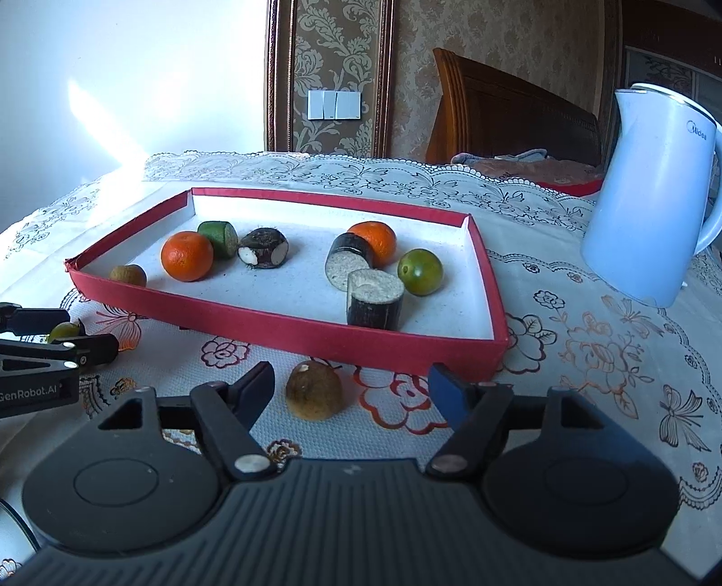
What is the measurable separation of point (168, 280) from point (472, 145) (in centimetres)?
123.0

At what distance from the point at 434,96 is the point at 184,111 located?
35.96 inches

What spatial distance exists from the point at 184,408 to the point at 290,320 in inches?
3.97

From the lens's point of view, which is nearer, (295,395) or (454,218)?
(295,395)

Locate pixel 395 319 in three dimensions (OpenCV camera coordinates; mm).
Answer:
(27, 21, 202)

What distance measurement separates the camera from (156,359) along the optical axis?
186mm

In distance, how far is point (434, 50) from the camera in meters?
1.03

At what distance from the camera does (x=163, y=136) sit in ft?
2.61

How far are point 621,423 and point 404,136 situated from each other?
3.956 feet

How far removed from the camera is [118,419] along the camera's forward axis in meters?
0.07

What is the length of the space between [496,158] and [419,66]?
498mm

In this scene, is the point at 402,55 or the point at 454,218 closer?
the point at 454,218

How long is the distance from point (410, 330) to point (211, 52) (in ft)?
3.11

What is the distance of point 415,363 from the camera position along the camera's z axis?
0.598ft

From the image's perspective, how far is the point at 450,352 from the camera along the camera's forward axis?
17.2cm

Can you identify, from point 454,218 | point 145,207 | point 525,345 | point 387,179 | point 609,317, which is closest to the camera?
point 525,345

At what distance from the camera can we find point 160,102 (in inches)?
28.95

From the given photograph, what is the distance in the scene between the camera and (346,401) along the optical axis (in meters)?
0.17

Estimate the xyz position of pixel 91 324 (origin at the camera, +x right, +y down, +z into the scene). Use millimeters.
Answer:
(-203, 31, 205)

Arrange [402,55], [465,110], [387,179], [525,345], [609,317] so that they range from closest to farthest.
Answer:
[525,345] < [609,317] < [387,179] < [402,55] < [465,110]

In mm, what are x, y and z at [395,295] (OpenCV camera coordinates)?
(26, 6, 195)

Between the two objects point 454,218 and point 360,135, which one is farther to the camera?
point 360,135

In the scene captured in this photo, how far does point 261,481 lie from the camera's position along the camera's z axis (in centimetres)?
5.1
